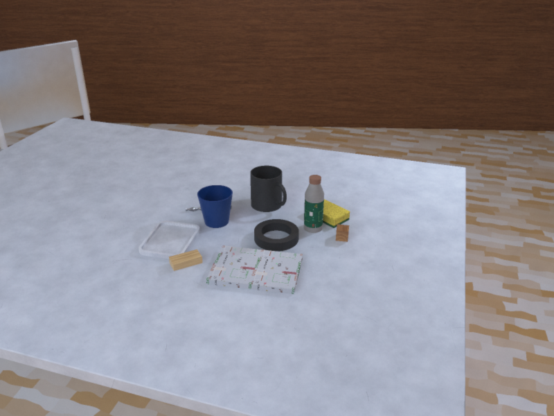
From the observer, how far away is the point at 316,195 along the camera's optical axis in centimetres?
130.7

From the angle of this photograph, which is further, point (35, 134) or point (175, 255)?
point (35, 134)

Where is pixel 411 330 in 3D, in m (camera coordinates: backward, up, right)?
(-1.049, -0.244, 0.269)

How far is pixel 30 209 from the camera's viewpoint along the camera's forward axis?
146.2 centimetres

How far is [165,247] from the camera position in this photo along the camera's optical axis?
1.296m

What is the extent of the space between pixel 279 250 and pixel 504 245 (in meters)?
1.553

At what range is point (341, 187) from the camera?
5.177 ft

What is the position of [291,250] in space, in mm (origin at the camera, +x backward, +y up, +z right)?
(-1290, -105, 35)

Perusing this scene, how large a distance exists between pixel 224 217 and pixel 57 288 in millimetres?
431

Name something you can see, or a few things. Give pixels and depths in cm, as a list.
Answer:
- mug [266, 188]: 141.4 cm
- block [342, 233]: 131.4 cm
- bottle [314, 205]: 131.8 cm
- cup [215, 209]: 133.9 cm

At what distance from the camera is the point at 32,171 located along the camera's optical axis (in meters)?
1.667

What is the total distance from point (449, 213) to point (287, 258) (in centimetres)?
50.9

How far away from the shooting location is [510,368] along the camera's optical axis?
1784 mm

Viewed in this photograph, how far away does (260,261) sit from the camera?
122.7cm

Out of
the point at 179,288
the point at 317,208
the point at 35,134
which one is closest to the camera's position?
the point at 179,288

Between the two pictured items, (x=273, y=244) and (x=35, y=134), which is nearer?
(x=273, y=244)

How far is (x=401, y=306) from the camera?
1110mm

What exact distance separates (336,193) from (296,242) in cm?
29.7
